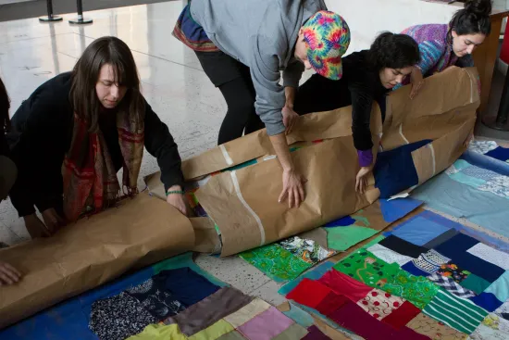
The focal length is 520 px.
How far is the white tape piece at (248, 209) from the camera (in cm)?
176.6
